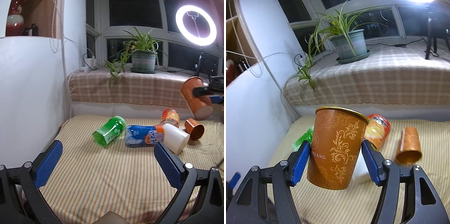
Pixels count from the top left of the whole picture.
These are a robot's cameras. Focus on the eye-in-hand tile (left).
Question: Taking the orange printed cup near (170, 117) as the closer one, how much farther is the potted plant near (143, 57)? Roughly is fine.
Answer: 132 millimeters

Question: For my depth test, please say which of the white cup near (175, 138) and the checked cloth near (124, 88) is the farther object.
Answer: the checked cloth

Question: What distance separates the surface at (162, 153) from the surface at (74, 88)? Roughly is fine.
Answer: 504 millimeters

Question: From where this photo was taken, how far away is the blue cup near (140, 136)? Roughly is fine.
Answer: 320 millimeters

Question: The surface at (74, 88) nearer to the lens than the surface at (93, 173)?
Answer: no

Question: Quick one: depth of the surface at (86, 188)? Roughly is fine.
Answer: 213 millimeters

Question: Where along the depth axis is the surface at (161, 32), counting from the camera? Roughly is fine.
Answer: 855 millimeters

